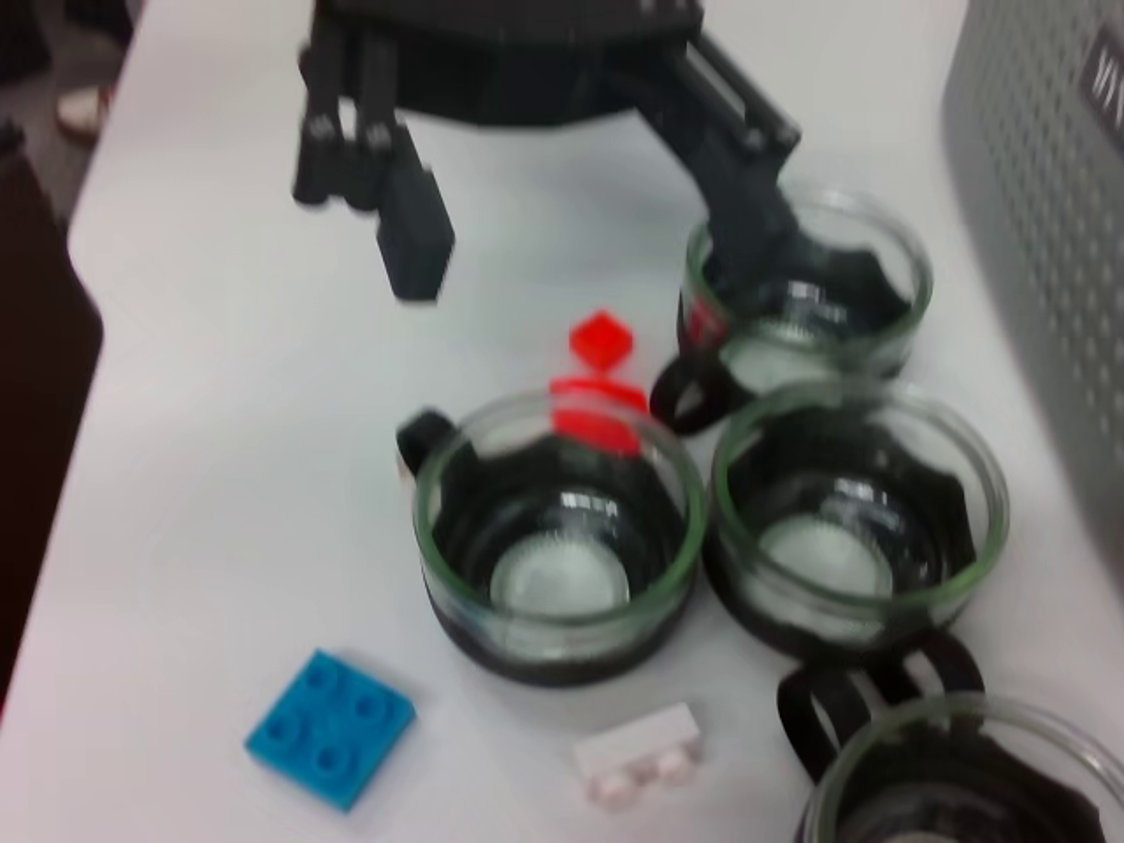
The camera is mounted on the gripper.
- is the small red block at column 599, row 341 thinner than 0.034 m across
Write 1 for yes and 0 for no.
- 1
